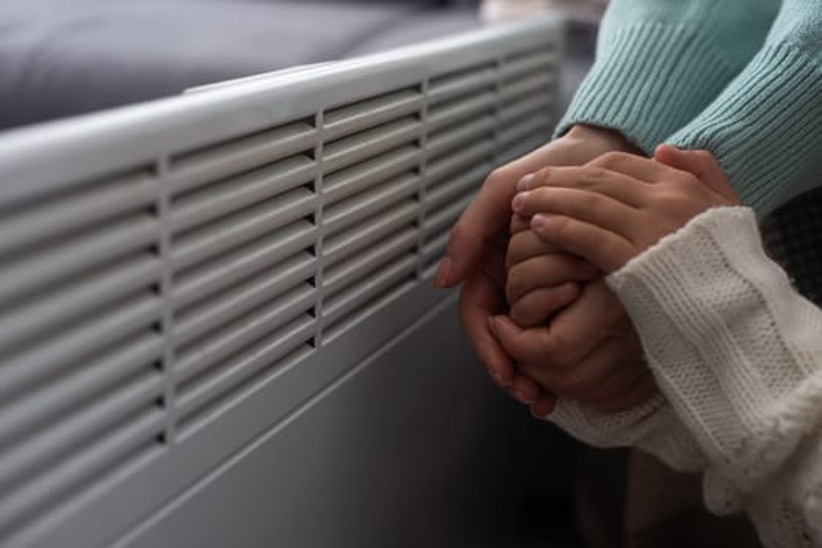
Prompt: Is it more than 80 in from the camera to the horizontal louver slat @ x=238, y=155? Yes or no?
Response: No.

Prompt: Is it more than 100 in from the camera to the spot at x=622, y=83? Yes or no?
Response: No.

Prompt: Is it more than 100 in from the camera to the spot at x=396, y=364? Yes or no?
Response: No.

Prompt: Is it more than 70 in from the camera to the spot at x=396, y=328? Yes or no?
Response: No.

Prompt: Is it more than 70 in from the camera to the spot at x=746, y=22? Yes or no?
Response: No.

